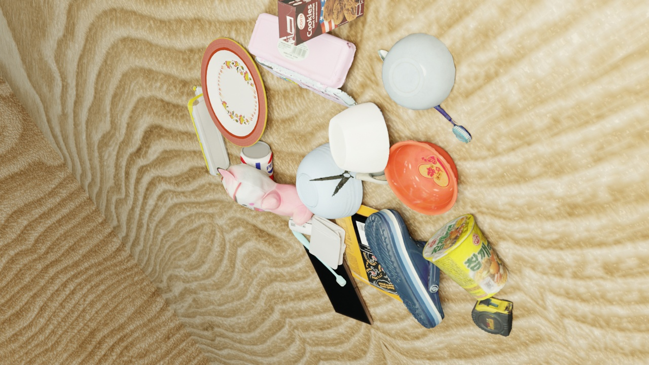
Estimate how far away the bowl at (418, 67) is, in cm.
63.8
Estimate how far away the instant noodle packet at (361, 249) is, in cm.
94.2
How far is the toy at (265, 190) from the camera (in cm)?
97.5
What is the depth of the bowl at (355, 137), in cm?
74.5
